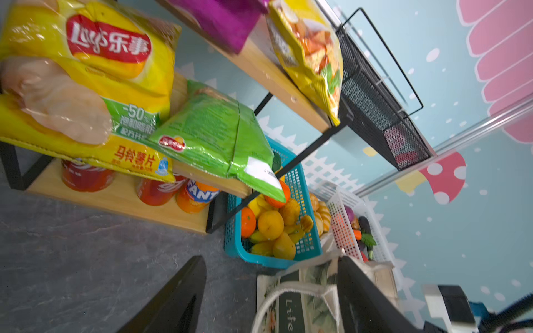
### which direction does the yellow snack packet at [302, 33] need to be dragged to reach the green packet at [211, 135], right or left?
Left.

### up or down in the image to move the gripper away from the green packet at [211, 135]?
Down.

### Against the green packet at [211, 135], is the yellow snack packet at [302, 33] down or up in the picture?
Up.

